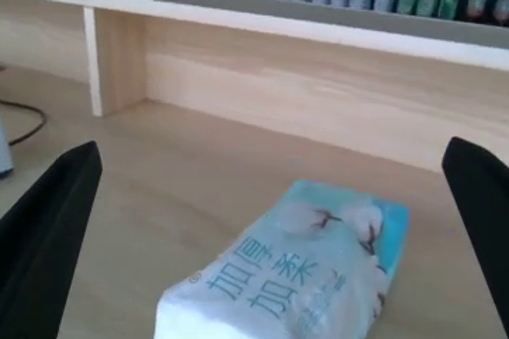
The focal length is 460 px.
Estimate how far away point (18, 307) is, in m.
0.075
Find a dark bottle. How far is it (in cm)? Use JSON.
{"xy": [506, 0], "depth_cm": 167.7}
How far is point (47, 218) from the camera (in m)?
0.092
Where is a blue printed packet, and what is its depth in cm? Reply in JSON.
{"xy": [266, 320], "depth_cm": 27.6}
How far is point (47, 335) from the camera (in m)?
0.087
